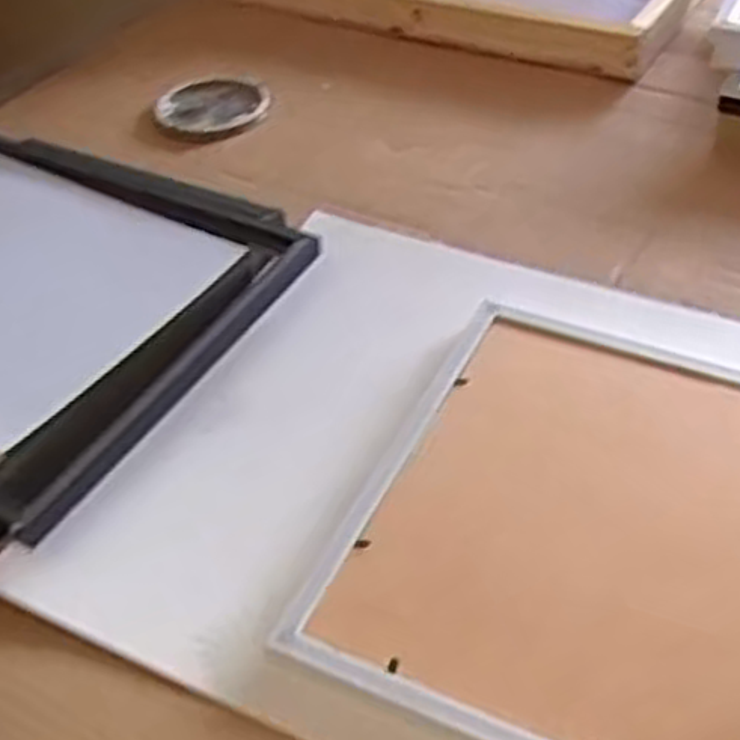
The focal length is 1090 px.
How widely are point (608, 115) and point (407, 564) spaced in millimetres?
480

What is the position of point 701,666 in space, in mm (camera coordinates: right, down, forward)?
(150, 133, 494)

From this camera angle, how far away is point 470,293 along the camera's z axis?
2.322ft

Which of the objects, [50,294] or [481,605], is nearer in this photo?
[481,605]

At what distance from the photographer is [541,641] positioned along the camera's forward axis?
51.6 cm

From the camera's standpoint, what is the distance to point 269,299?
0.68 metres

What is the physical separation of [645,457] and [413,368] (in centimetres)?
15.1

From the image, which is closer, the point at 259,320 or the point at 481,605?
the point at 481,605

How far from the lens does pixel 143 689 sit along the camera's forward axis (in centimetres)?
52.3

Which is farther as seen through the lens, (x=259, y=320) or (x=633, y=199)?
(x=633, y=199)

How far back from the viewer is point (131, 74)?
97.2 centimetres

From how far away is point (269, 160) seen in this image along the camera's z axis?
2.800 ft

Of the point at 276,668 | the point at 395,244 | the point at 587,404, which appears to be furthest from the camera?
the point at 395,244

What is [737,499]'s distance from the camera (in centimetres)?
56.1

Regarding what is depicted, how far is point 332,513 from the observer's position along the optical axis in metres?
0.58

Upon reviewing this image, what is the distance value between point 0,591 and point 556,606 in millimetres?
277

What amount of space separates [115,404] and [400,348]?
173mm

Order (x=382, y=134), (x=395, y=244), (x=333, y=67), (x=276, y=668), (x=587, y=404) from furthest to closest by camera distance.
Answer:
(x=333, y=67) → (x=382, y=134) → (x=395, y=244) → (x=587, y=404) → (x=276, y=668)

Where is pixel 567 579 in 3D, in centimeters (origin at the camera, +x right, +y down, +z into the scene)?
(9.8, 10.3, 54.1)

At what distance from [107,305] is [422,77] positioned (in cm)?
35.3

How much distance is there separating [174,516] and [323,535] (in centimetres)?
8.4

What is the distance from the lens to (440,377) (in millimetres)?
647

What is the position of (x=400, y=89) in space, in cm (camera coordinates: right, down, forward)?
(2.6, -24.1, 92.6)
